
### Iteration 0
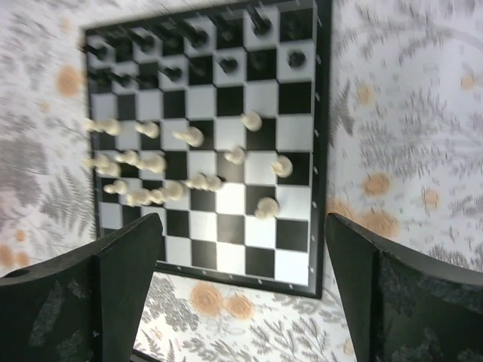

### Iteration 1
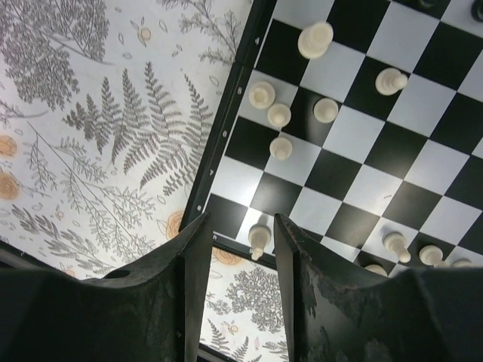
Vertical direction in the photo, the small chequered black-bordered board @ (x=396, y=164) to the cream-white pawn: up.
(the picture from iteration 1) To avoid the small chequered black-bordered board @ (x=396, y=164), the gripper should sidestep left.
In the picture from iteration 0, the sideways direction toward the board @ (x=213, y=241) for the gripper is left.
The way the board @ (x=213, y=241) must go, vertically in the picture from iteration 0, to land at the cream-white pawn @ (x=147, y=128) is up.
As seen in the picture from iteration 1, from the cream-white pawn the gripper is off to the left.
